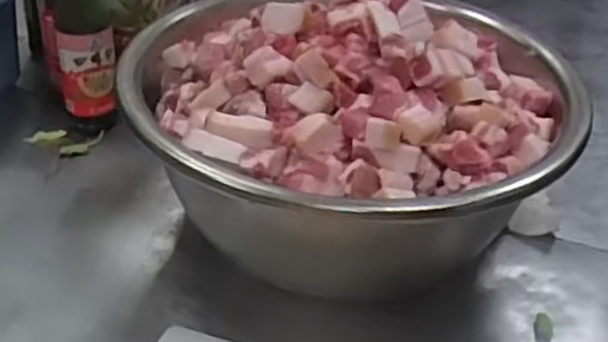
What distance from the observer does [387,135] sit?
23.82 inches

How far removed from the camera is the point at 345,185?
1.994 feet

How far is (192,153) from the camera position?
1.949 feet

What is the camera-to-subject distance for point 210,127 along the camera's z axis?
0.61 m

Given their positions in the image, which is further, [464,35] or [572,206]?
[572,206]

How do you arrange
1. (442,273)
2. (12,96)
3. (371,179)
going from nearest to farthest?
1. (371,179)
2. (442,273)
3. (12,96)

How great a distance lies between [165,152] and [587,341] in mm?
410

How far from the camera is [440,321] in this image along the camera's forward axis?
26.93 inches

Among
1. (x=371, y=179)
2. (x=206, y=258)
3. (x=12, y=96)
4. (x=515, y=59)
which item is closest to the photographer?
(x=371, y=179)

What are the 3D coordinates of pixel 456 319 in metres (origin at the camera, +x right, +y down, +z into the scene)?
(0.135, 0.130, 0.689)

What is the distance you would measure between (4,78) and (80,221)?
28.1cm

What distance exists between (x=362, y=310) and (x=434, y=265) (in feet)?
0.25

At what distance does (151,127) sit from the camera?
2.019 feet

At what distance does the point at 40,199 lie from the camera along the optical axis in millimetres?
803

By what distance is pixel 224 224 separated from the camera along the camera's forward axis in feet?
2.10

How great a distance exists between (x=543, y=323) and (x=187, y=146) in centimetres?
35.1

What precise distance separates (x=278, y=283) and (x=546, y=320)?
240 mm

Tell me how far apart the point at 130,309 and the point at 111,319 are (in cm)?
1.9

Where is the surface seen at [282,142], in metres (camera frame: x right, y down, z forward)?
(-0.018, -0.024, 0.630)

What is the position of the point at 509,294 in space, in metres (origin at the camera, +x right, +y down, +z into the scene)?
(0.192, 0.115, 0.728)

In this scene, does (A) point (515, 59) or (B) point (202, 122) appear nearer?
(B) point (202, 122)

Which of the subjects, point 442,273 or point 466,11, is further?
point 466,11

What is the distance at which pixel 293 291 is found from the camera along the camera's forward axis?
2.263 feet
